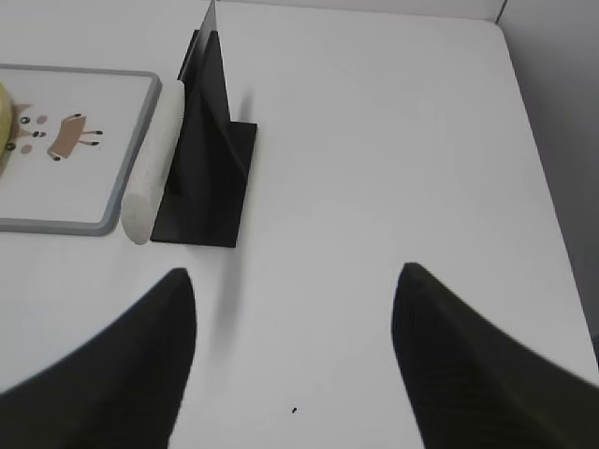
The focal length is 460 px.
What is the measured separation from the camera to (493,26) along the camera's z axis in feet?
2.08

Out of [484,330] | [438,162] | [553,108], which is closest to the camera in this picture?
[484,330]

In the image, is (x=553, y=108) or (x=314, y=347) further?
(x=553, y=108)

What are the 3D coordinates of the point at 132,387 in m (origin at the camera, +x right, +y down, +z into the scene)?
(-0.029, 0.031, 0.078)

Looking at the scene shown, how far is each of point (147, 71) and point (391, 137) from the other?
0.30 meters

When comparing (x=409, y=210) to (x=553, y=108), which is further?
(x=553, y=108)

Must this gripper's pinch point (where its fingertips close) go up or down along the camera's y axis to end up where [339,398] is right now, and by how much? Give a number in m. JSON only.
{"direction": "down", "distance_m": 0.120}

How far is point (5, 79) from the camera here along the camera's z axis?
1.743ft

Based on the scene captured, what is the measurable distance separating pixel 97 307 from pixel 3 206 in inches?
5.74

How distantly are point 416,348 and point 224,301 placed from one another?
12.08 inches

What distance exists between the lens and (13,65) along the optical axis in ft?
1.79

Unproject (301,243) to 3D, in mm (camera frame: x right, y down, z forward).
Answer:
(1, 34, 426)

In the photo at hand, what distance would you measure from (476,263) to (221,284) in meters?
0.23

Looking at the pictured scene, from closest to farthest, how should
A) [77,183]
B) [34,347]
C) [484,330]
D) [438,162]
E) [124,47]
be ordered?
1. [484,330]
2. [34,347]
3. [77,183]
4. [438,162]
5. [124,47]

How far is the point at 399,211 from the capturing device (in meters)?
0.45

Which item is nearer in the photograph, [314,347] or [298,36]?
[314,347]

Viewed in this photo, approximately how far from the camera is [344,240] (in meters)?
0.43

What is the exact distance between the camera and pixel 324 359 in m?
0.37

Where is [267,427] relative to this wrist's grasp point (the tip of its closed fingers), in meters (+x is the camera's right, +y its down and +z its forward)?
(-0.024, 0.136, 0.217)

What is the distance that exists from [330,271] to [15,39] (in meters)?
0.50

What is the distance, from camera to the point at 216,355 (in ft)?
1.20

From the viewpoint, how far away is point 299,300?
0.39 metres

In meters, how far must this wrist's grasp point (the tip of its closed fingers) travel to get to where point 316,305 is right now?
0.28

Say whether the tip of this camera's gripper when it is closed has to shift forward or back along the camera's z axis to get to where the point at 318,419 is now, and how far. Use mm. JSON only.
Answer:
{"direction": "forward", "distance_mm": 221}

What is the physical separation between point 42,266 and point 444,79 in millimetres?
480

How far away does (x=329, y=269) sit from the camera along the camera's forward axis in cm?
41.1

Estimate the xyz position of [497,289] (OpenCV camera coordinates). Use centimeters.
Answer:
(17.3, 7.3, 40.7)
